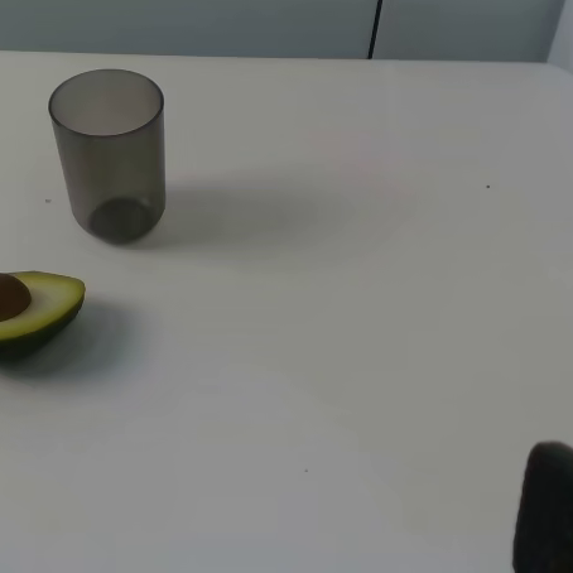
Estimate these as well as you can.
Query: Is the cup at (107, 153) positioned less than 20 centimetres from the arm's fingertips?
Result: No
